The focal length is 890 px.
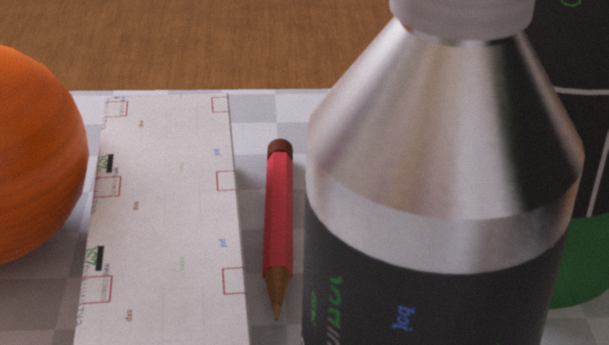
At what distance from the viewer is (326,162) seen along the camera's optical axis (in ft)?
0.636

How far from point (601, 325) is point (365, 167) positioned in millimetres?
154

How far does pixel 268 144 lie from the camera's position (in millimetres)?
387

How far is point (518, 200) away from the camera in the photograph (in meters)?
0.182

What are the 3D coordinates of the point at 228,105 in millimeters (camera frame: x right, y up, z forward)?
(-30, 26, 346)

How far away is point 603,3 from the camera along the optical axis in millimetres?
240

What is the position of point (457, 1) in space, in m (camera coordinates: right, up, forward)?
(0.030, 0.033, 0.171)

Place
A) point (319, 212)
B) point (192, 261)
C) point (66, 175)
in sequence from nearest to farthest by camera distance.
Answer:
point (319, 212) → point (192, 261) → point (66, 175)

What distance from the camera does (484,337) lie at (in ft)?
0.660

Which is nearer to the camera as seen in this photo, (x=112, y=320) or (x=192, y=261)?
(x=112, y=320)

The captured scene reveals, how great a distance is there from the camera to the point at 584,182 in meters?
0.275

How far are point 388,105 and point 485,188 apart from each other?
26 mm

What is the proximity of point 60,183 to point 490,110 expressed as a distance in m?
0.167

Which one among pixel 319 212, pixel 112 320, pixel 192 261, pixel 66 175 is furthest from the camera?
pixel 66 175

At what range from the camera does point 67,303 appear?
304 millimetres

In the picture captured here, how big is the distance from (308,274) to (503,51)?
0.075 meters

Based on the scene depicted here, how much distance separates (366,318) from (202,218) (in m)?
0.098

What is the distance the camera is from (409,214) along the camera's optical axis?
0.182 metres

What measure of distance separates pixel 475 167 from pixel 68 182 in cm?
16.5

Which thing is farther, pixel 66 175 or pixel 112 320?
pixel 66 175

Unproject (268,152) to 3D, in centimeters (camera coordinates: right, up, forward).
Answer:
(-1.5, 0.8, 36.7)

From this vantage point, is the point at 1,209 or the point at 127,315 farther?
the point at 1,209

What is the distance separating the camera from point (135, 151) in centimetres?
31.8
